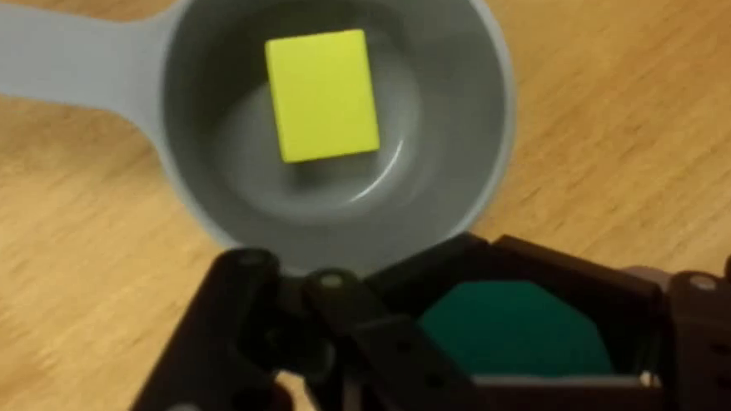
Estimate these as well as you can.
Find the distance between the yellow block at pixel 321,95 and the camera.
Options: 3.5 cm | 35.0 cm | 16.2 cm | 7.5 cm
16.2 cm
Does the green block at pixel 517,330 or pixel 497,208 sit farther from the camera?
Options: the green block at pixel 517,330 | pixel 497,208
pixel 497,208
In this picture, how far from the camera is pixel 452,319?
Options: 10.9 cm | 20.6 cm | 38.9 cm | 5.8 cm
10.9 cm
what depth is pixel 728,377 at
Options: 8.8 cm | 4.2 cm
8.8 cm
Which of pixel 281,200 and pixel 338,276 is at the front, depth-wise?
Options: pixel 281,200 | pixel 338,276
pixel 338,276
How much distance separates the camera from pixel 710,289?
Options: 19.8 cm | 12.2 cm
12.2 cm
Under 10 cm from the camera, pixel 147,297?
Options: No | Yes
No
